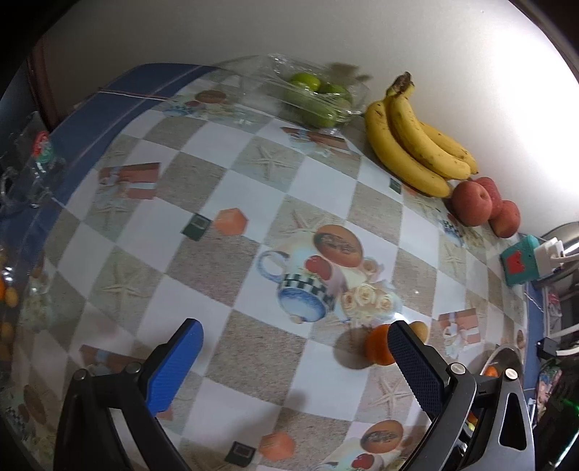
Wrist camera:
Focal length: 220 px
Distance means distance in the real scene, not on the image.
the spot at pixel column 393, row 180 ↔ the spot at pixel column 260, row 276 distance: 218mm
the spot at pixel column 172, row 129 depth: 215mm
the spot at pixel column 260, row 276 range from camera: 184mm
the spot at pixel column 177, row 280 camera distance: 166mm
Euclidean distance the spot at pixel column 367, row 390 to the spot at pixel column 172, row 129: 356mm
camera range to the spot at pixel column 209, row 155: 214mm
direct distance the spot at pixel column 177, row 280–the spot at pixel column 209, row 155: 139mm
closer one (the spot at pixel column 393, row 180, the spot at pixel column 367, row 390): the spot at pixel column 367, row 390
